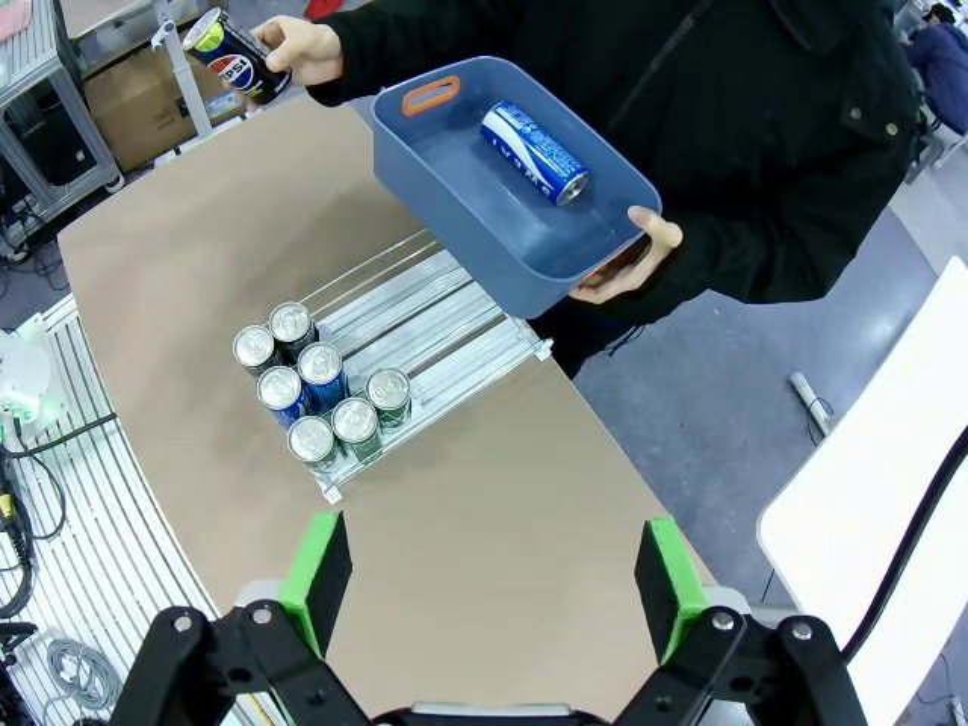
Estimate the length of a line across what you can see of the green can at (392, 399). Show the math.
True span: about 4.6 cm
Opposite edges: (369, 399), (410, 399)
Apparent span = 410 - 369 = 41 px
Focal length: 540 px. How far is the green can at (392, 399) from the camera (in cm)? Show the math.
Distance = focal length * true span / apparent span = 540 * 4.6 / 41 = 60.6 cm
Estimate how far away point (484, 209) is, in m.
0.592
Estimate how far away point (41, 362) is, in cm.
76.9
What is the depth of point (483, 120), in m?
0.610
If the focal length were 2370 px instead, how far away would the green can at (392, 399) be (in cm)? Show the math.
Distance = focal length * true span / apparent span = 2370 * 4.6 / 41 = 265.9 cm
